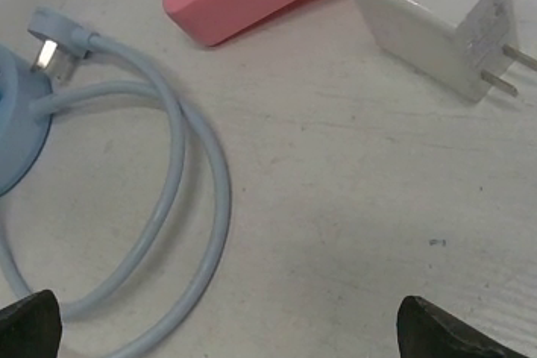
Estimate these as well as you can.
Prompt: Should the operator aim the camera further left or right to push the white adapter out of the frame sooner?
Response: left

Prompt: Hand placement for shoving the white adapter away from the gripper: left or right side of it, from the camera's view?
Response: left

